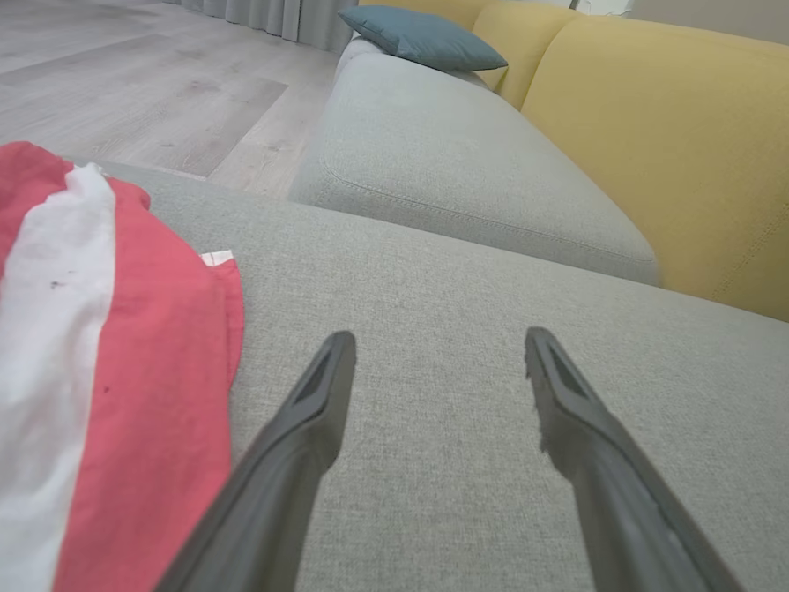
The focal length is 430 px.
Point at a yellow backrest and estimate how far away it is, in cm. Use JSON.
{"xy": [779, 157], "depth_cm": 56.3}
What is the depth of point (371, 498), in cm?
16.6
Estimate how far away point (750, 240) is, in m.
0.595
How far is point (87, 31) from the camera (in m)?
1.799
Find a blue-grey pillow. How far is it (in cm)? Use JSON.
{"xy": [415, 36], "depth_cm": 142.3}
